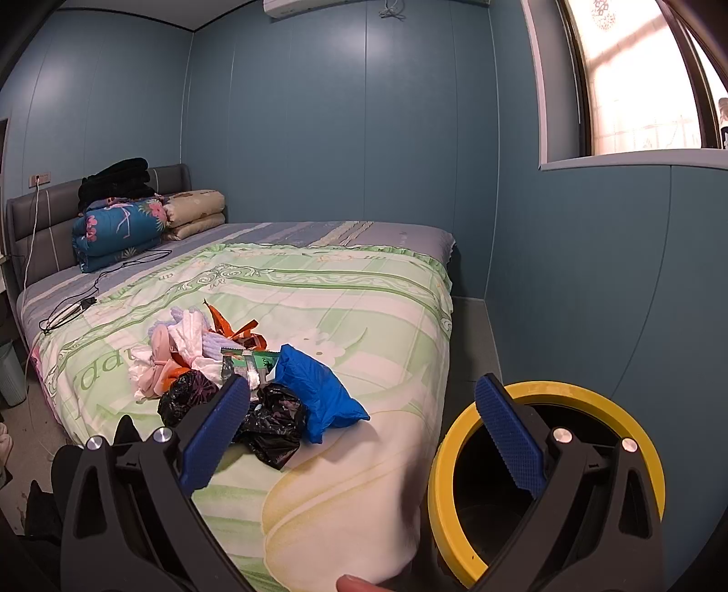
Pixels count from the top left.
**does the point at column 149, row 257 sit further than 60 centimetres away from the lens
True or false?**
True

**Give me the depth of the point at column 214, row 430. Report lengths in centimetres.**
7.4 centimetres

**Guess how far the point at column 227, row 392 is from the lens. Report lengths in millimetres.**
90 millimetres

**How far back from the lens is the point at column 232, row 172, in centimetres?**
196.9 centimetres

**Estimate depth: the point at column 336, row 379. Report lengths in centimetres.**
30.8 centimetres

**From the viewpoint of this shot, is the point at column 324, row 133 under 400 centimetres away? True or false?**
True

